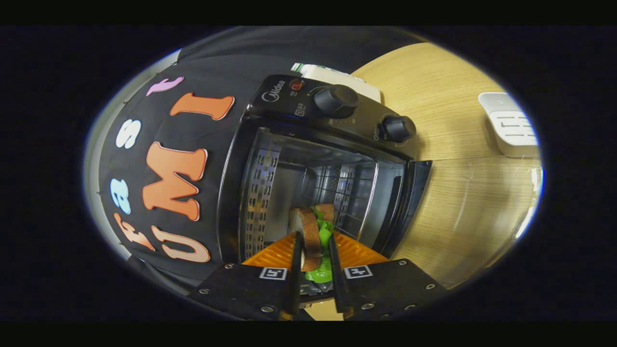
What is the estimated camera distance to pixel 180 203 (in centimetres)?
44.3

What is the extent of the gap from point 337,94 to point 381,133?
0.061m

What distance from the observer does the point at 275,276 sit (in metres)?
0.065

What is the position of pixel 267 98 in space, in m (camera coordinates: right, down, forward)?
(-0.034, -0.070, 0.099)

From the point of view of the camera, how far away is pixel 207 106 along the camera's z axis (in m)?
0.436

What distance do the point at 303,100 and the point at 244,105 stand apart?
0.521 m

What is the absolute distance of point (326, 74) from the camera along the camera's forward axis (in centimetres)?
19.3

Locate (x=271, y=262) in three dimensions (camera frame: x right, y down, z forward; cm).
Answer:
(-2.7, 6.2, 8.7)

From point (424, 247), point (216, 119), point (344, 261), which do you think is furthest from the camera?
point (216, 119)

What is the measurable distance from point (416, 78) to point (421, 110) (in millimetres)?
74

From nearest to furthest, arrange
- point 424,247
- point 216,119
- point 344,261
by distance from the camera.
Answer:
point 344,261, point 424,247, point 216,119

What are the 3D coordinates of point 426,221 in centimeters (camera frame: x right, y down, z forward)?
(12.5, 5.3, 13.5)

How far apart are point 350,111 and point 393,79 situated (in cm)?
20.5

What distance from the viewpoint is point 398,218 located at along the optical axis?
0.154 metres

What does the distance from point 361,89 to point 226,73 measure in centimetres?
59.8

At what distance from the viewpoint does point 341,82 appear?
20.3cm

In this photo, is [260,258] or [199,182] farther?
[199,182]

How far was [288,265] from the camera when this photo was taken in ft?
0.277

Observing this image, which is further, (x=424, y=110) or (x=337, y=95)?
(x=424, y=110)

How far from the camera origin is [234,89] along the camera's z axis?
46.4 centimetres

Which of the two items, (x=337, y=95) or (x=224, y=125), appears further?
(x=224, y=125)

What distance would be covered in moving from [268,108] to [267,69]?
0.648 metres

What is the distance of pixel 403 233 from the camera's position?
14.9 cm
